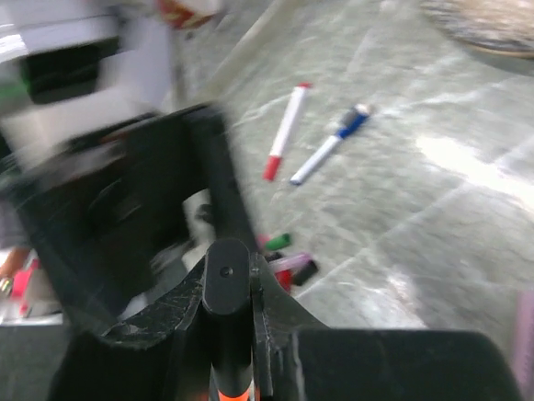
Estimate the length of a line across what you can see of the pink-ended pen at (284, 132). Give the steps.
Actual size ≈ 12.1 cm
Edges: (267, 179), (303, 83)
Size in pixels = sqrt((303 - 267)^2 + (179 - 83)^2) = 103 px
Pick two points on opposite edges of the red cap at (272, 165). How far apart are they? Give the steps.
Actual size ≈ 2.9 cm
Edges: (268, 179), (275, 157)
Size in pixels = sqrt((275 - 268)^2 + (179 - 157)^2) = 23 px
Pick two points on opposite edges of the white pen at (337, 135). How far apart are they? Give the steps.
Actual size ≈ 11.2 cm
Edges: (290, 183), (367, 106)
Size in pixels = sqrt((367 - 290)^2 + (183 - 106)^2) = 109 px
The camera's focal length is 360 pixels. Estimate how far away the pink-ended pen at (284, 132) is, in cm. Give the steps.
Depth = focal length * actual size / size in pixels = 360 * 12.1 / 103 = 42.3 cm
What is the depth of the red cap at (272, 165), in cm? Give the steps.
Depth = focal length * actual size / size in pixels = 360 * 2.9 / 23 = 45.4 cm
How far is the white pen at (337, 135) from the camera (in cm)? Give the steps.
Depth = focal length * actual size / size in pixels = 360 * 11.2 / 109 = 37.0 cm
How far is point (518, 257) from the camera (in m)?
0.230
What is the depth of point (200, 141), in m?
0.194
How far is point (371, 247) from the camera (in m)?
0.315
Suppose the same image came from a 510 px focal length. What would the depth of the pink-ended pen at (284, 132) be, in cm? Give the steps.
Depth = focal length * actual size / size in pixels = 510 * 12.1 / 103 = 59.9 cm
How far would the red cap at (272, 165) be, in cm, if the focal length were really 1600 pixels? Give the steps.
Depth = focal length * actual size / size in pixels = 1600 * 2.9 / 23 = 201.7 cm
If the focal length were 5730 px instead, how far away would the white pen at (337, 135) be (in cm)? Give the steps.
Depth = focal length * actual size / size in pixels = 5730 * 11.2 / 109 = 588.8 cm
